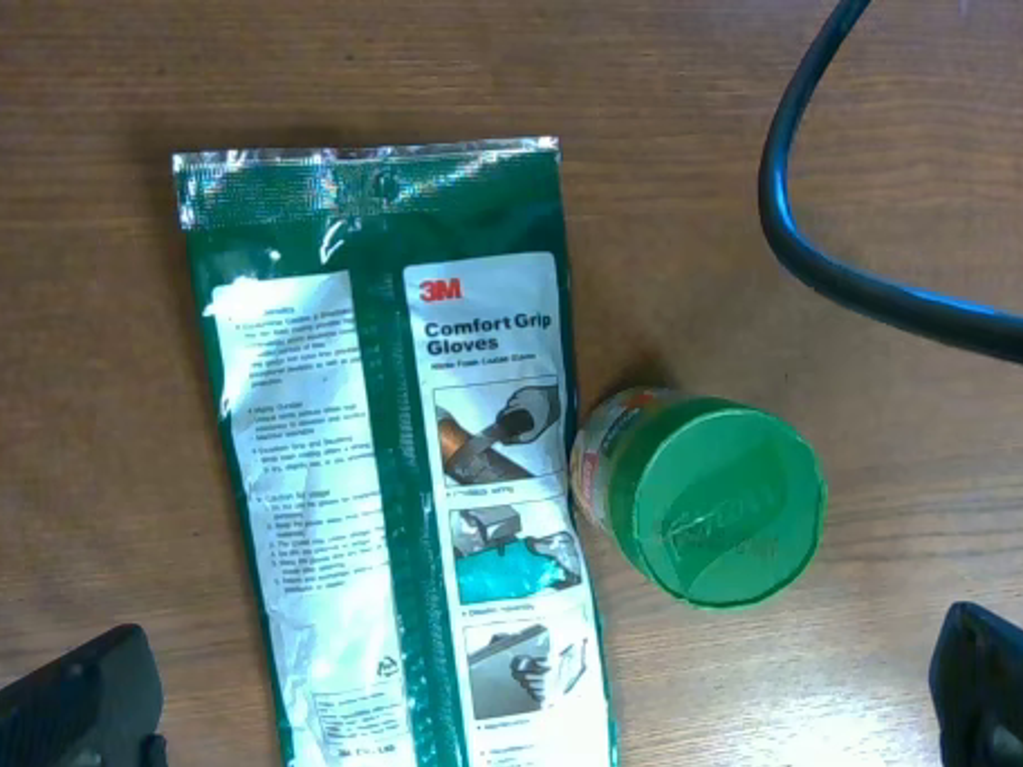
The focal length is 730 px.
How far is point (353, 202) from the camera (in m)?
0.267
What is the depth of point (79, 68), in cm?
25.9
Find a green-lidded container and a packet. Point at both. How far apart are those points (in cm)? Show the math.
Green-lidded container: pixel (698, 481), depth ≈ 22.5 cm
Packet: pixel (380, 254), depth ≈ 27.3 cm
Gap in the image plane ≈ 13.4 cm
Depth gap = 27.3 - 22.5 = 4.8 cm
Straight-line distance = √(gap in the image plane² + depth gap²) = √(13.4² + 4.8²) = 14.2 cm
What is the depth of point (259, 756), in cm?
29.5
